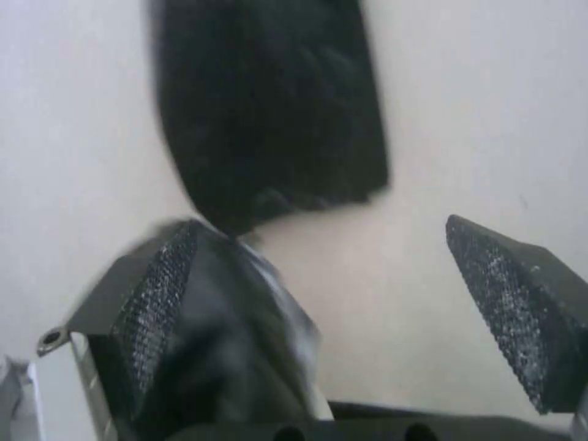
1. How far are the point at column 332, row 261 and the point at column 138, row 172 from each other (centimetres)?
Roughly 36.9 cm in a straight line.
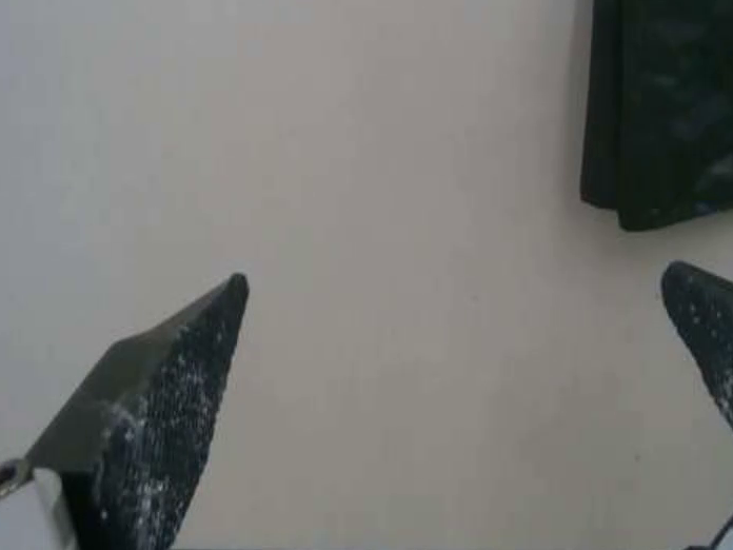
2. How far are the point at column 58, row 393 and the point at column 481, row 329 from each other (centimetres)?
Roughly 52.3 cm in a straight line.
